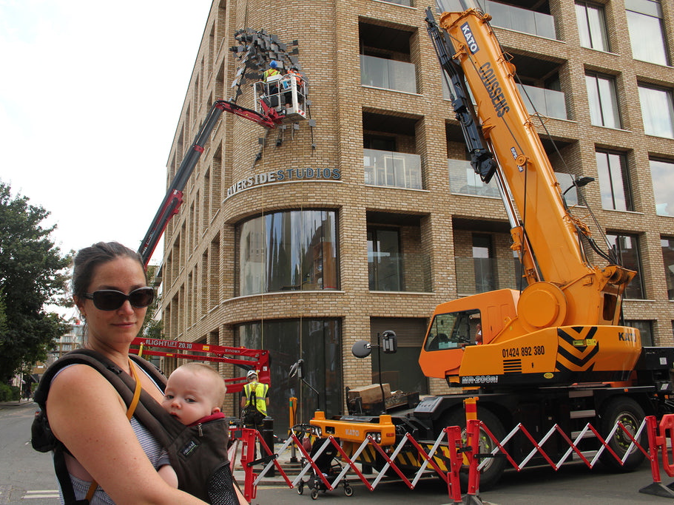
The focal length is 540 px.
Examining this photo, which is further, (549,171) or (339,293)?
(339,293)

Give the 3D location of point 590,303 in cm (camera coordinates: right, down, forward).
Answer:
(400, 81, 854)

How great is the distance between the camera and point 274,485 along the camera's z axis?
31.9 feet

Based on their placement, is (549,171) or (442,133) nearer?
(549,171)

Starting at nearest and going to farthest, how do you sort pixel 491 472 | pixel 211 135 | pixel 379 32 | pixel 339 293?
pixel 491 472
pixel 339 293
pixel 379 32
pixel 211 135

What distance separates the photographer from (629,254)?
70.4 feet

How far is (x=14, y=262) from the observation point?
3930 centimetres

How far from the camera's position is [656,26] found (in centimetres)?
2469

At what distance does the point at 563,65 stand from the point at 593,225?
6.67 meters

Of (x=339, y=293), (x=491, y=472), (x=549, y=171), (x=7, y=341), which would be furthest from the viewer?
(x=7, y=341)

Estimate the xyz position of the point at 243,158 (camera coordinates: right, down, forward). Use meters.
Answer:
(-3.32, -3.32, 19.12)

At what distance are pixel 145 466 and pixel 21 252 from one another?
44093 millimetres

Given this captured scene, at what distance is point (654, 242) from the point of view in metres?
21.3

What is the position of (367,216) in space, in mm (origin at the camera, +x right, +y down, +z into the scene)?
(1056, -1264, 18826)

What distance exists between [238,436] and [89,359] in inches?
404

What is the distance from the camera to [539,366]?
331 inches

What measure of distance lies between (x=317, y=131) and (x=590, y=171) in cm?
1077

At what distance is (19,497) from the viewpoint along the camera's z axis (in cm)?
787

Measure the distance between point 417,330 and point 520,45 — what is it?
11.8 meters

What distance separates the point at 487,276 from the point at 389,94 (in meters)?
7.30

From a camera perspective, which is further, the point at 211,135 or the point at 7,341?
the point at 7,341

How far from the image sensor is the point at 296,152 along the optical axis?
17831mm

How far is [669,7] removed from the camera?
81.2 feet
